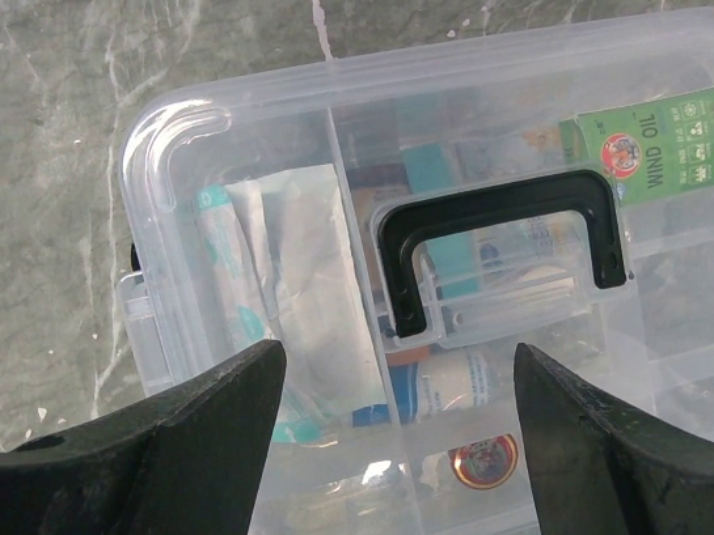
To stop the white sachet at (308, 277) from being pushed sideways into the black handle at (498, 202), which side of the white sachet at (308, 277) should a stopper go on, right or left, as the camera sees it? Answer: right
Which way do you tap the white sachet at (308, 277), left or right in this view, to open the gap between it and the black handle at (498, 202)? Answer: left
